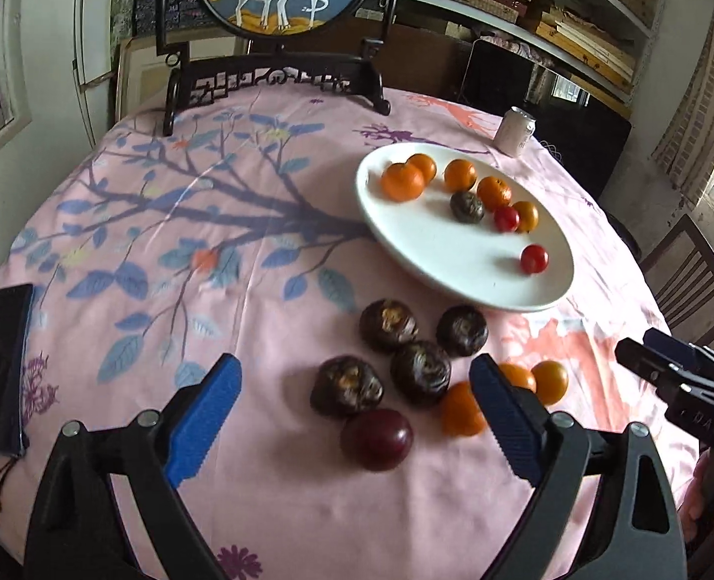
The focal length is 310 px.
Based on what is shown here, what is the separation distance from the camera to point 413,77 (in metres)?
0.976

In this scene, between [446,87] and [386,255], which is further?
[446,87]

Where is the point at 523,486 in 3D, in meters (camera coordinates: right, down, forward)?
(0.118, 0.142, 0.162)

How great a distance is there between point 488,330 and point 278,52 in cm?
50.1

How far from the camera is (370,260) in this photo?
0.262 m

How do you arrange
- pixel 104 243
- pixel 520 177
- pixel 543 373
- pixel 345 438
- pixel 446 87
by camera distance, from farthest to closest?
pixel 446 87, pixel 520 177, pixel 104 243, pixel 543 373, pixel 345 438

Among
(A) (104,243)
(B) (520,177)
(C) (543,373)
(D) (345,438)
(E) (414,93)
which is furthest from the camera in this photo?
(E) (414,93)

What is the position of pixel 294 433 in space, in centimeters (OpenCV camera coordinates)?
(-3.7, 8.6, 16.8)

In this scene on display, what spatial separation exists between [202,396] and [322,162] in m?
0.312

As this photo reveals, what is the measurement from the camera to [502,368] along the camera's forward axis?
0.194m

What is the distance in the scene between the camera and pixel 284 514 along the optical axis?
13.6cm

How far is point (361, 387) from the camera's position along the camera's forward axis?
6.93 inches

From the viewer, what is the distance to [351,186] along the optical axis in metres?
0.318

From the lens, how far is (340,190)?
311 mm

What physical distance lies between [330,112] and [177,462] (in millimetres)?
507

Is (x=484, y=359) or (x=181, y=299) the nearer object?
(x=484, y=359)

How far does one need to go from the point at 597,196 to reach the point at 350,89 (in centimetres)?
149.3

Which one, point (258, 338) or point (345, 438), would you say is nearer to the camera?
point (345, 438)

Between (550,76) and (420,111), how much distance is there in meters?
0.911

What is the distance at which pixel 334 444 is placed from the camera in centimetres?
16.8

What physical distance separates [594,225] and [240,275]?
52.9 cm

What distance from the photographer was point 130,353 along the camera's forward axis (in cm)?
16.9

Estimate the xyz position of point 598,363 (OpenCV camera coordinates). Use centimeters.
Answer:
(24.6, 7.9, 23.6)
